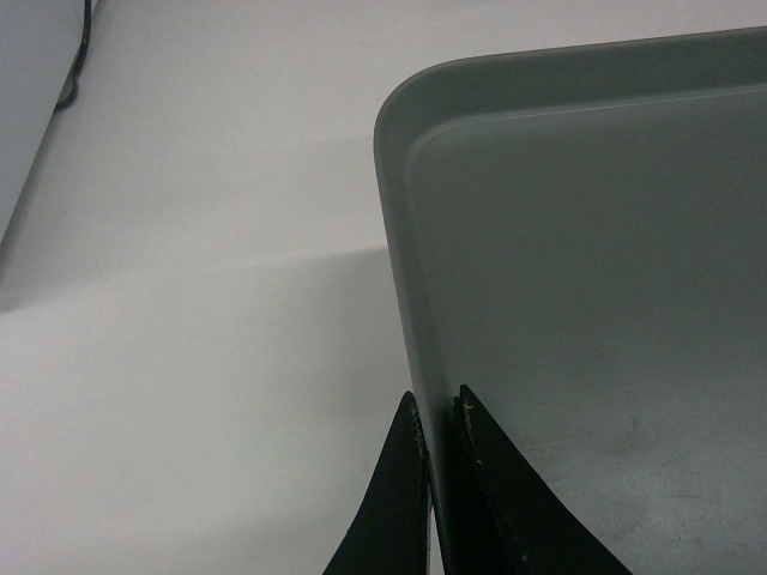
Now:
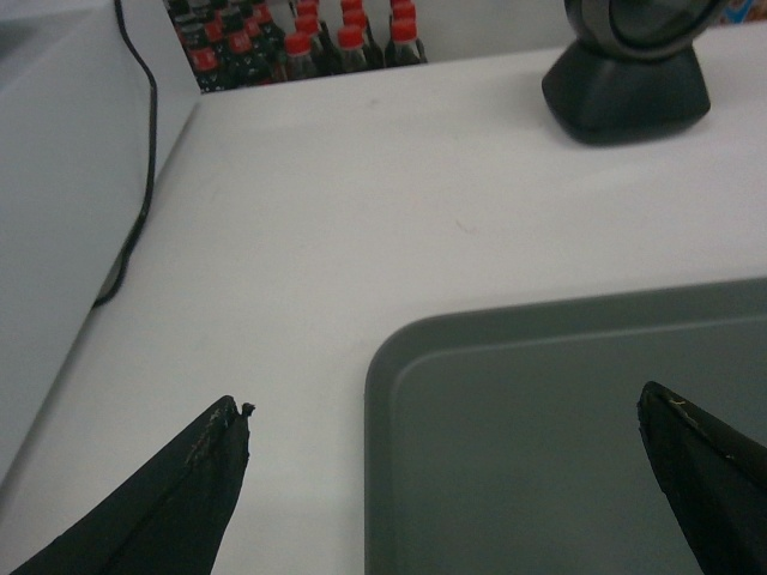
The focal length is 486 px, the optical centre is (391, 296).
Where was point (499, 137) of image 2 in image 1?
out of view
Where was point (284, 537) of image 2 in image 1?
[234, 204]
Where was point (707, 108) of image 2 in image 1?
out of view
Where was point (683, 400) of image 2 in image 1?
on the gripper
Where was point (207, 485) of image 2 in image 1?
on the gripper
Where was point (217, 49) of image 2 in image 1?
out of view
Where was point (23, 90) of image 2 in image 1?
out of view
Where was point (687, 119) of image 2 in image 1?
out of view
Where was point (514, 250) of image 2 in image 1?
[379, 50]
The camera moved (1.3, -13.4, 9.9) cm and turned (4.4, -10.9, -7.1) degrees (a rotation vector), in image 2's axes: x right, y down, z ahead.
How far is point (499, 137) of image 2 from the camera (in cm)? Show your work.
Same point in image 1: out of view, so can't triangulate
Estimated depth ~ 38.7 cm
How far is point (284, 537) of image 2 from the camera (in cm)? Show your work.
Same point in image 1: (234, 204)
Lens distortion: small
Without the rotation = (234, 204) rotated by (-4.4, 10.9, 7.1) degrees = (342, 233)
Disparity in y = 233 - 537 = -304 px
Pixels from centre = 233 - 296 = -63 px
Depth = (focal length * move down - pixels from centre * move ahead) / disparity = (486 * (-13.4) - (-63) * 9.9) / (-304) = (-6512.4 - (-623.7)) / (-304) = -5888.7 / (-304) = 19.4 cm
